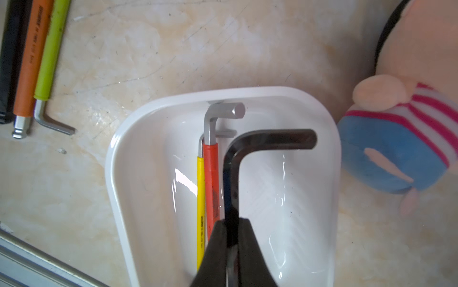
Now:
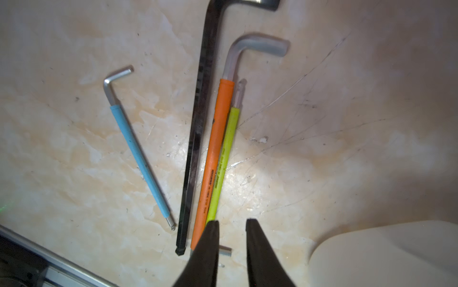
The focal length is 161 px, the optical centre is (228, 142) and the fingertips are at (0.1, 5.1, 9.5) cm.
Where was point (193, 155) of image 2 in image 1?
out of view
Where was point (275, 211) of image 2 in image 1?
[124, 84]
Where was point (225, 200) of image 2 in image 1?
[66, 63]
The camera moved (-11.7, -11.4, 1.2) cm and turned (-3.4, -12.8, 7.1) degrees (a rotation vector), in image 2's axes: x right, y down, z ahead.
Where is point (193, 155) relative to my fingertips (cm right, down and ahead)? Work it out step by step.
In image 1: out of view, so can't triangulate
Estimated depth ≈ 14.4 cm
Right of the camera = (x - centre x) · depth / focal length = (193 - 228) · 14.4 / 161 = -3.1 cm
Down from the camera = (y - centre y) · depth / focal length = (155 - 142) · 14.4 / 161 = 1.2 cm
From the fingertips = (right, down, depth) - fingertips = (-3.1, 1.2, 14.4) - (0.1, 5.1, 9.5) = (-3.2, -3.9, 4.9) cm
Between the fingers? no
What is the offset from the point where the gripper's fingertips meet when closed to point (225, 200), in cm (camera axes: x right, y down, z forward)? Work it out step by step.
In image 1: (66, 63)
Lens distortion: small
Corrected for the turn = (66, 63) rotated by (3.4, 12.8, -7.1) degrees = (116, 82)
Disparity in y = 82 - 200 = -118 px
Pixels from centre = 82 - 142 = -60 px
Depth = (focal length · move down - pixels from centre · move ahead) / disparity = (161 · (-11.4) - (-60) · 1.2) / (-118) = (-1835.4 - (-72)) / (-118) = -1763.4 / (-118) = 14.9 cm
Right of the camera ≈ -0.3 cm
Down from the camera ≈ 5.1 cm
From the fingertips = (right, down, depth) - fingertips = (-0.3, 5.1, 14.9) - (0.1, 5.1, 9.5) = (-0.4, 0.0, 5.4) cm
Between the fingers? no
